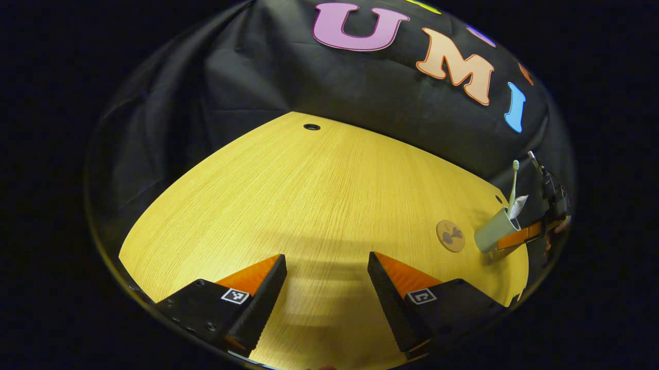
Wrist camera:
Q1. Camera-to-surface at (x=194, y=143) range?
A1. 48.8 cm

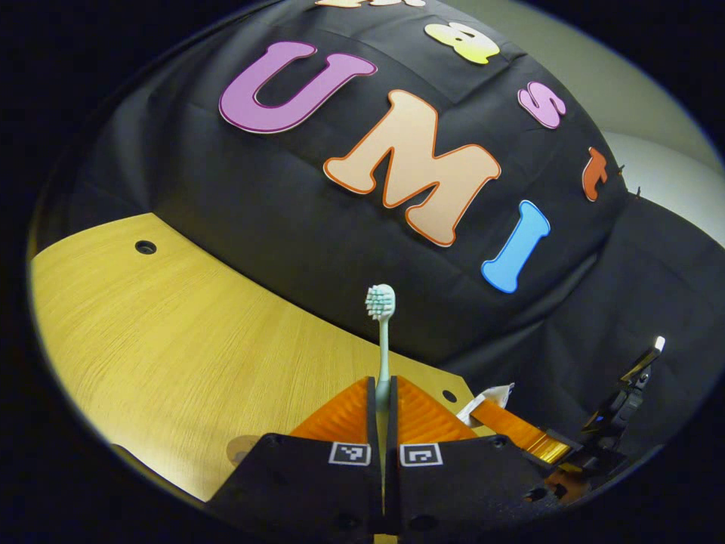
Q2. Camera-to-surface at (x=516, y=315) range?
A2. 62.9 cm

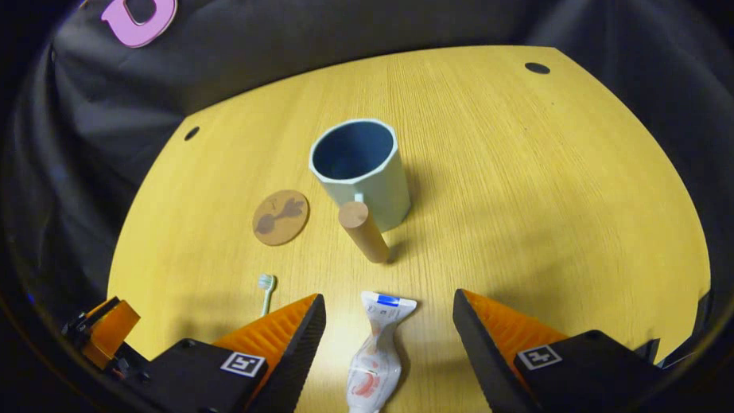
Q3. Camera-to-surface at (x=251, y=168) range?
A3. 37.4 cm

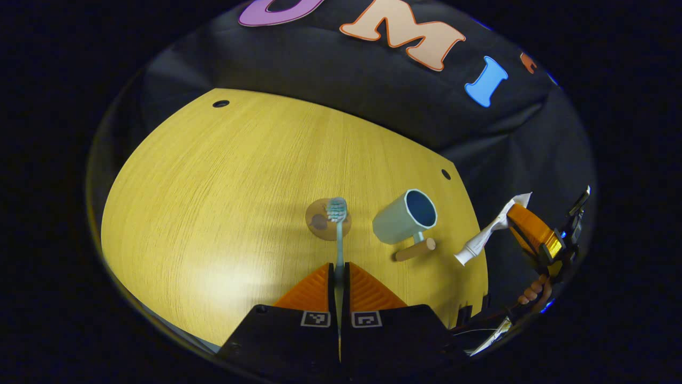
Q4. Camera-to-surface at (x=252, y=143) range?
A4. 32.9 cm

